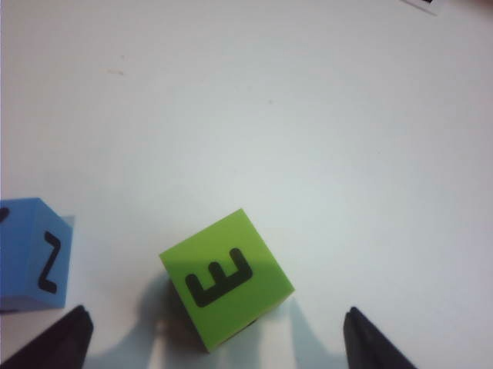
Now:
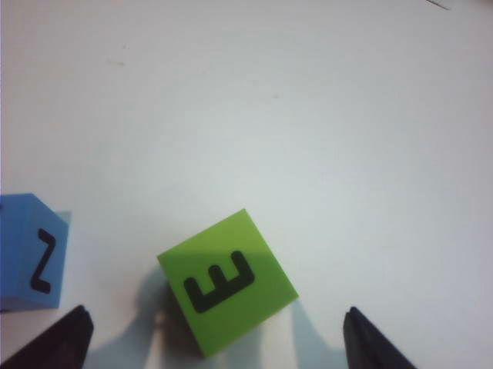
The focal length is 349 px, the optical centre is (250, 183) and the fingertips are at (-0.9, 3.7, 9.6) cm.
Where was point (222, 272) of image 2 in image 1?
[221, 268]
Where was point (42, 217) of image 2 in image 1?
[48, 220]
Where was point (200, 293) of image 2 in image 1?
[201, 288]
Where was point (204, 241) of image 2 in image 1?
[204, 239]
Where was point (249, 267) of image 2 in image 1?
[247, 264]
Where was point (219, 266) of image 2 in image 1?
[219, 263]
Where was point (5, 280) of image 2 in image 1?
[14, 280]
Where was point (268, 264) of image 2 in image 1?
[265, 260]
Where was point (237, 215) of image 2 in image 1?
[235, 215]
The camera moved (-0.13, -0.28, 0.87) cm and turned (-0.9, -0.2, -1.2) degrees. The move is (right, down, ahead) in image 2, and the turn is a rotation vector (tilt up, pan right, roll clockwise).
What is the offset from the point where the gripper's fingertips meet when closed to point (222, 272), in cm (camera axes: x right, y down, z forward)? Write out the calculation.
In image 1: (221, 268)
Lens distortion: small
Without the rotation = (221, 268) rotated by (0.9, 0.2, 1.2) degrees = (221, 262)
Parallax in y = 262 - 272 = -10 px
Pixels from centre = 262 - 183 = 79 px
Depth = (focal length * move down - pixels from centre * move ahead) / parallax = (349 * (-0.28) - 79 * 0.87) / (-10) = (-97.72 - 68.73) / (-10) = -166.45 / (-10) = 16.6 cm
Right of the camera = (x - centre x) * depth / focal length = (222 - 250) * 16.6 / 349 = -1.3 cm
Down from the camera = (y - centre y) * depth / focal length = (272 - 183) * 16.6 / 349 = 4.2 cm
From the fingertips = (right, down, depth) - fingertips = (-1.3, 4.2, 16.6) - (-0.9, 3.7, 9.6) = (-0.4, 0.5, 7.0) cm
Between the fingers? no
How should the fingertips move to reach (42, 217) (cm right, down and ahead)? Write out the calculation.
In image 1: (48, 220)
Lens distortion: small
Without the rotation = (48, 220) rotated by (0.9, 0.2, 1.2) degrees = (49, 210)
Parallax in x = 49 - 42 = 7 px, too small to triangulate
Depth: about 18.6 cm
Right of the camera = (x - centre x) * depth / focal length = (42 - 250) * 18.6 / 349 = -11.1 cm
Down from the camera = (y - centre y) * depth / focal length = (217 - 183) * 18.6 / 349 = 1.8 cm
From the fingertips = (right, down, depth) - fingertips = (-11.1, 1.8, 18.6) - (-0.9, 3.7, 9.6) = (-10.2, -1.9, 9.0) cm
Between the fingers? no
